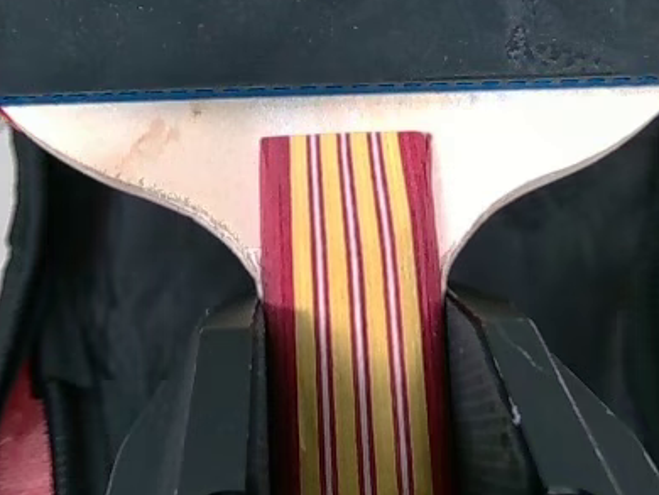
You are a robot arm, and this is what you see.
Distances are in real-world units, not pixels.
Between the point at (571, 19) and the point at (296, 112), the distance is 0.047 m.
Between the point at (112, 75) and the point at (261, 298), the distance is 0.042 m.
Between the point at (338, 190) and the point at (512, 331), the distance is 0.032 m.
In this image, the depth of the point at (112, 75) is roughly 0.100 m.
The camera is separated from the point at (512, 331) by 0.078 m.
